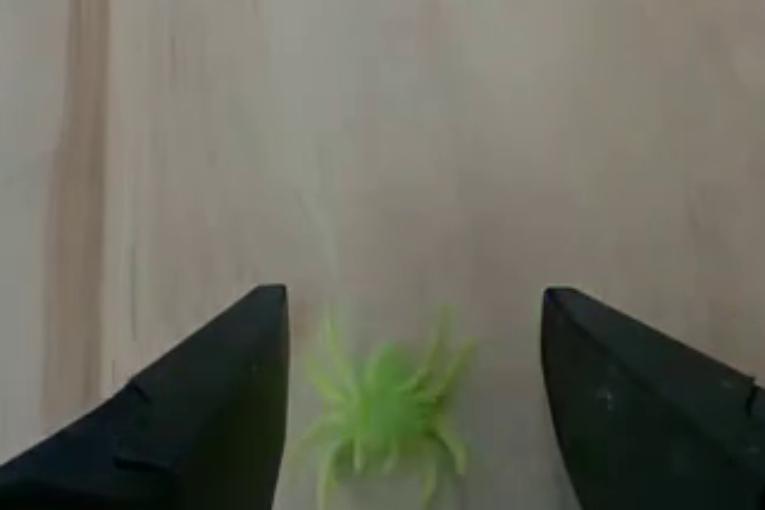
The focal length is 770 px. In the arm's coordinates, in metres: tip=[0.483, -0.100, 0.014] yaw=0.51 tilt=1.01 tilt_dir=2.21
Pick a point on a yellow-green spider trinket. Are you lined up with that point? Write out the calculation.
Yellow-green spider trinket: pixel (384, 406)
Spot straight below the gripper: (428, 356)
Error right in the picture: about -0.006 m
Error up in the picture: about -0.007 m
Picture right, in the arm's axes = (cos(yaw), sin(yaw)) = (cos(0.51), sin(0.51)) = (0.873, 0.488)
Picture up, in the arm's axes = (-sin(yaw), cos(yaw)) = (-0.488, 0.873)
Move = error right * picture right + error up * picture up = -0.006 * (0.873, 0.488) + (-0.007) * (-0.488, 0.873) = (-0.002, -0.009) m
New position = tip + move = (0.483, -0.100) + (-0.002, -0.009) = (0.481, -0.109) m
Length of the move = sqrt((-0.002)^2 + (-0.009)^2) = 0.009 m
Lined up (within 0.02 m)? 0.009 < 0.02, so yes
